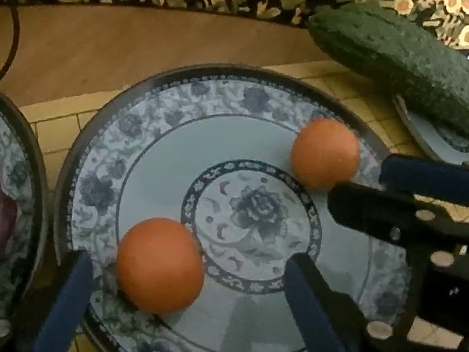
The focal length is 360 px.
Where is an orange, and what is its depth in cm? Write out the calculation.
Position in the image: (160, 267)
Endpoints: (119, 278), (200, 253)
Size in the image = √((200 − 119)² + (278 − 253)²) = 85 px
Real size ≈ 2.9 cm
Depth = focal length × real size ÷ size in the image = 360 × 2.9 ÷ 85 = 12.3 cm
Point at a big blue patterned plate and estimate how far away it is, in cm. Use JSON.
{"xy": [192, 147], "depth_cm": 18.0}
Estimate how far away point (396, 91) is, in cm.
20.2
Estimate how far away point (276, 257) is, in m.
0.154
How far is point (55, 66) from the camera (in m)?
0.216
